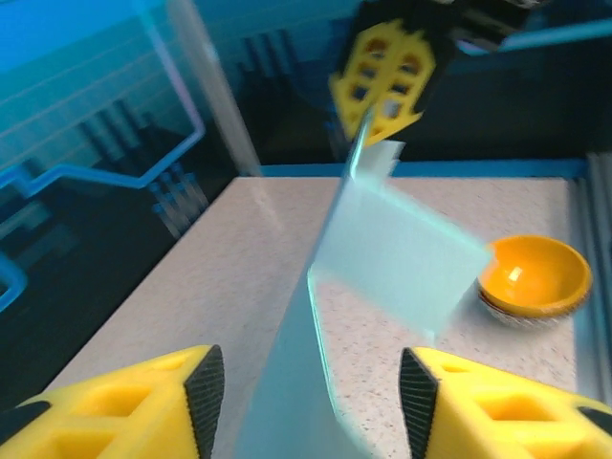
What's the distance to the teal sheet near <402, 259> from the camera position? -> It's roughly 0.106 m from the lens.
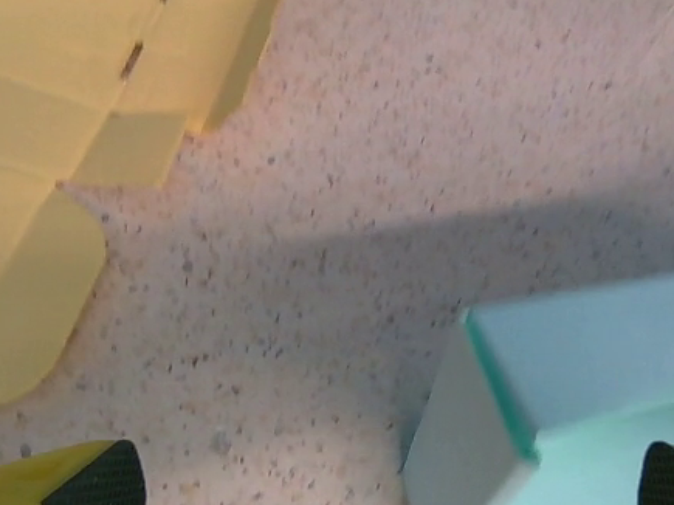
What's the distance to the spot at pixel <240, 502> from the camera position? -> It's roughly 0.215 m from the lens.
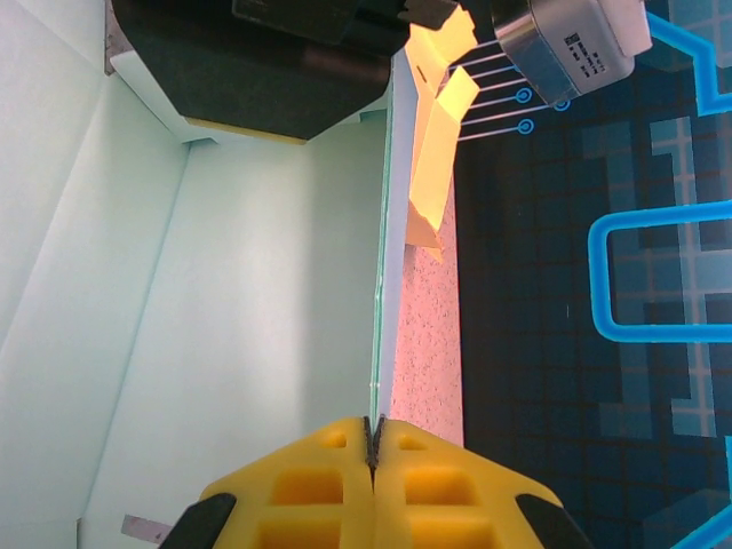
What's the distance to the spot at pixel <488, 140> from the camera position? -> It's roughly 0.525 m from the lens.
